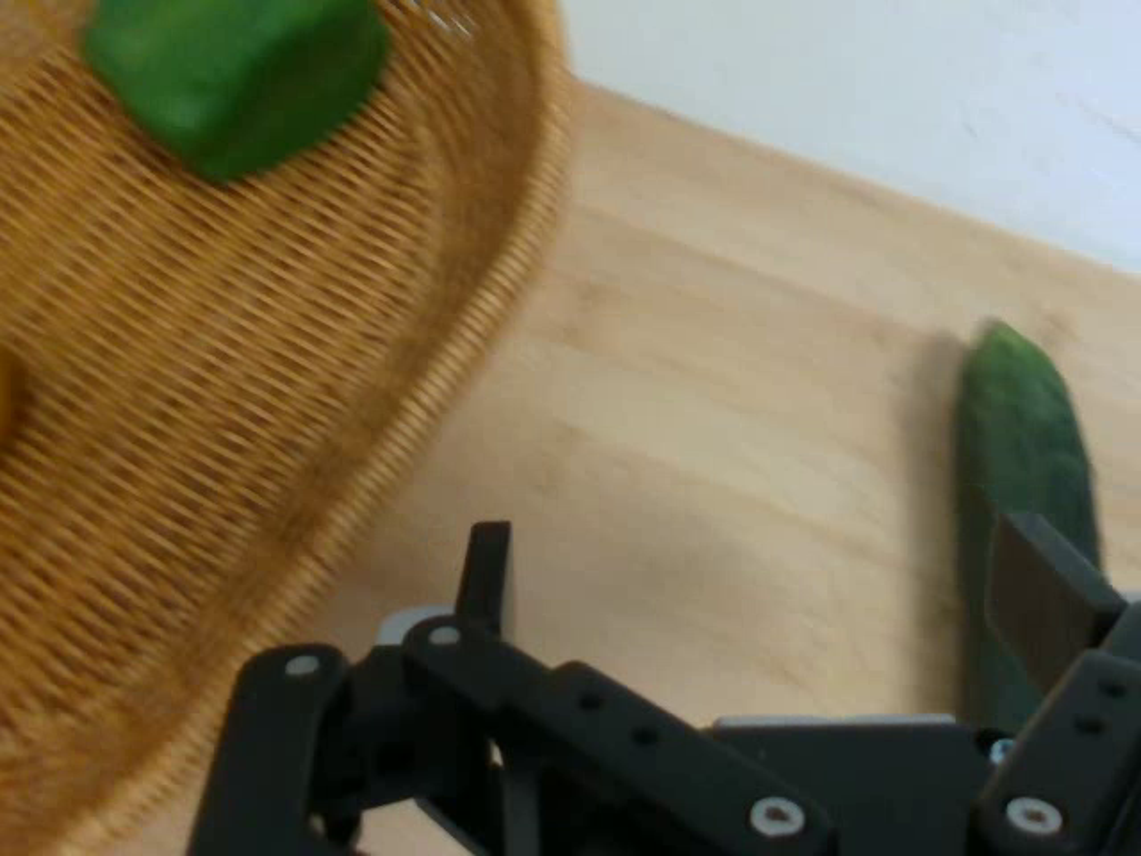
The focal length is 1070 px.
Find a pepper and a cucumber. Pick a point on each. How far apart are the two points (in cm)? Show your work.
Pepper: at (236, 84), depth ≈ 30.8 cm
Cucumber: at (1020, 450), depth ≈ 29.5 cm
Difference in the image plane ≈ 24.0 cm
Depth difference = 30.8 - 29.5 = 1.3 cm
Total distance = √(difference in the image plane² + depth difference²) = √(24.0² + 1.3²) = 24.0 cm
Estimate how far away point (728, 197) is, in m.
0.365
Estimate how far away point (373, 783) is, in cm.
13.4
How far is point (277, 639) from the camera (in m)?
0.253
